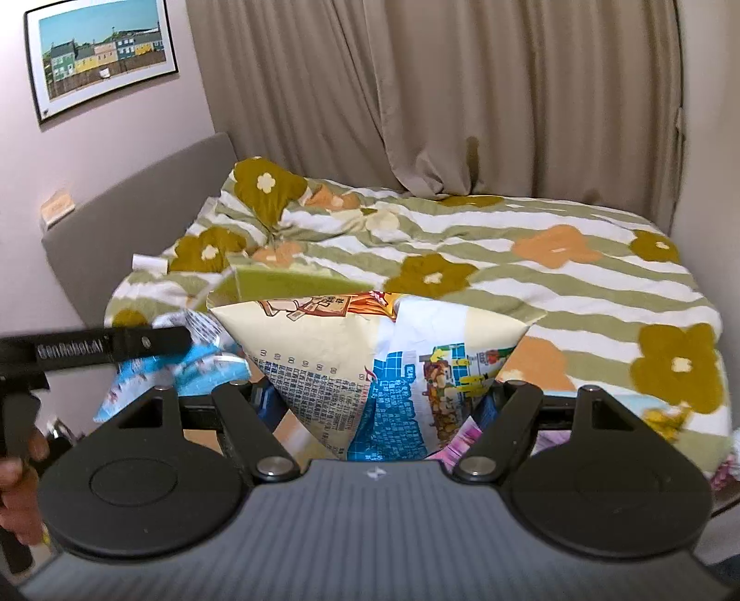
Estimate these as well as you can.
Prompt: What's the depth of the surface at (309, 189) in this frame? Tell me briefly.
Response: The surface at (309, 189) has a depth from the camera of 128 centimetres.

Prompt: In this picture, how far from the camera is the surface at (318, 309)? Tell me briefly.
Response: The surface at (318, 309) sits 10 centimetres from the camera.

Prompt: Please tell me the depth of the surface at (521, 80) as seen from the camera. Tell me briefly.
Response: The surface at (521, 80) sits 102 centimetres from the camera.

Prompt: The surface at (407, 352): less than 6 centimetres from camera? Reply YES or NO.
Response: NO

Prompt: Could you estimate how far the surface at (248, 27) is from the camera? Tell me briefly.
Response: The surface at (248, 27) lies at roughly 115 centimetres from the camera.

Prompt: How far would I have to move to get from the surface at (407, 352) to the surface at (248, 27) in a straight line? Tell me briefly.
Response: The surface at (407, 352) and the surface at (248, 27) sit about 170 centimetres from each other.

